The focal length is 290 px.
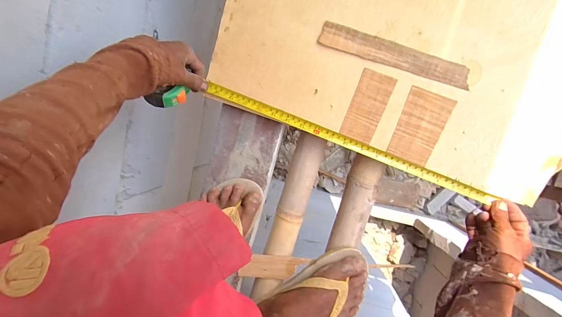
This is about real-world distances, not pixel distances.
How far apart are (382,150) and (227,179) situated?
0.873 ft

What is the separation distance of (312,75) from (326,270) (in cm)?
32.1

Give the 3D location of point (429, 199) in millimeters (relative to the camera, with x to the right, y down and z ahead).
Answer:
(1162, 319, 2251)

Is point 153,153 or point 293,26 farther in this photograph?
point 153,153

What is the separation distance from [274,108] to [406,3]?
9.63 inches

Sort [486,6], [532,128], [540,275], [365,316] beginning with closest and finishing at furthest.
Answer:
[486,6]
[532,128]
[365,316]
[540,275]

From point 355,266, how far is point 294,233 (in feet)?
0.379

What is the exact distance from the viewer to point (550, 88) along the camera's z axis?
458 mm

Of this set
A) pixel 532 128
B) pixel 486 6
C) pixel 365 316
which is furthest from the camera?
pixel 365 316

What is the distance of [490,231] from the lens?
1.351ft

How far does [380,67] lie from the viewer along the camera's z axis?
434 millimetres

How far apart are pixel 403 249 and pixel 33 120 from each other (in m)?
2.339

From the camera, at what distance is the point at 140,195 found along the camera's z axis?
693 millimetres

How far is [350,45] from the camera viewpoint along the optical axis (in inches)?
17.08

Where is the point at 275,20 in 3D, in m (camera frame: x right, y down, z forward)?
(-0.009, -0.215, 0.449)

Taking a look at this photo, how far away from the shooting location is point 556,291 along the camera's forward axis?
1.200m

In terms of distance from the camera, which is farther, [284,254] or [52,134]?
[284,254]

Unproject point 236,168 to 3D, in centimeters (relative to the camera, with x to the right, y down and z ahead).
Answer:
(-7.8, 1.7, 50.9)

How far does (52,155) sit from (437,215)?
8.252 ft

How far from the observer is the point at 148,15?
0.570 m

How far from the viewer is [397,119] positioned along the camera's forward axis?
0.446m

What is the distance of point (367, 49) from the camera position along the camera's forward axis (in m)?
0.431

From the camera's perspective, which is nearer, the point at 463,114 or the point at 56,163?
the point at 56,163
